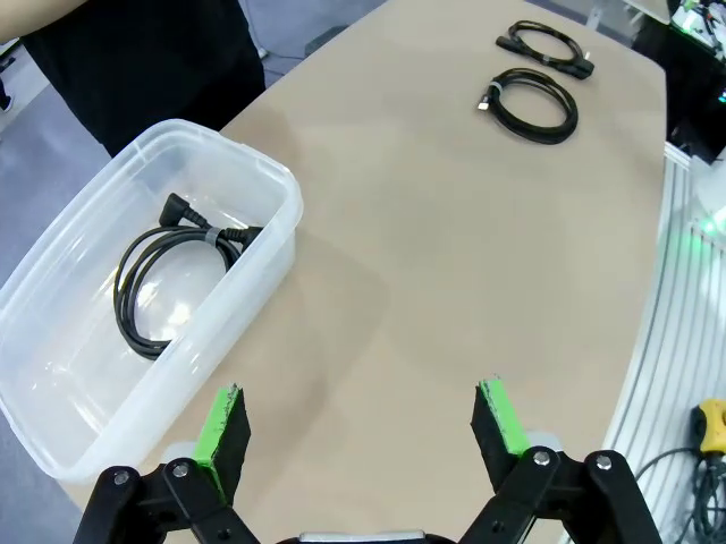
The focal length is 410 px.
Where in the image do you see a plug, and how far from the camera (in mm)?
(545, 47), 646 mm

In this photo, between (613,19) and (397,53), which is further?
(613,19)

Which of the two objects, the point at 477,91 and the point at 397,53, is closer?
the point at 477,91

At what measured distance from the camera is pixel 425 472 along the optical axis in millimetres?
338

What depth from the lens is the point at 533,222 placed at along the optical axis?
1.501 feet

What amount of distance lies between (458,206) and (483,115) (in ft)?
0.59

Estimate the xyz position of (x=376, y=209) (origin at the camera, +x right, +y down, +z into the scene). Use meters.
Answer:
(0.016, -0.080, 0.465)

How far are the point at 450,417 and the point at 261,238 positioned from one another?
232 mm

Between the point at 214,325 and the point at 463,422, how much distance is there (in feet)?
0.77

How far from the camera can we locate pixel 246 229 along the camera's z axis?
0.41m

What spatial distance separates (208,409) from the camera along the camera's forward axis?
0.36 metres

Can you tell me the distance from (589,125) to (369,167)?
1.198ft

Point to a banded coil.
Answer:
[528, 102]

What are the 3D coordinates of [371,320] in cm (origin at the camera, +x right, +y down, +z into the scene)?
(0.9, 4.1, 40.5)

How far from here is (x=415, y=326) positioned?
0.40 metres

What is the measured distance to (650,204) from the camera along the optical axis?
0.48 m

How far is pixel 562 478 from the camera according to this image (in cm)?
9.0

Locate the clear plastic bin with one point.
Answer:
[285,204]

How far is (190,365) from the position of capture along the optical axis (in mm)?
313

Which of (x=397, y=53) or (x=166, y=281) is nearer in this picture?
(x=166, y=281)
